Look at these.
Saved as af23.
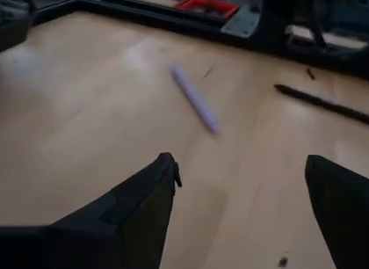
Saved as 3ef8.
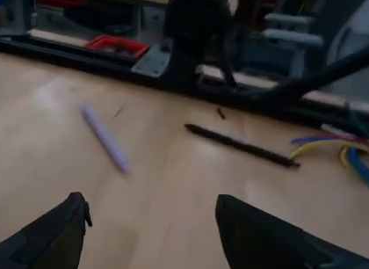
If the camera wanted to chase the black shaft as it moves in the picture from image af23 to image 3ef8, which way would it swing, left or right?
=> left
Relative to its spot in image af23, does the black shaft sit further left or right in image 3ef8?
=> left
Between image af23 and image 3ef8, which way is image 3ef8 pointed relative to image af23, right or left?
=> right
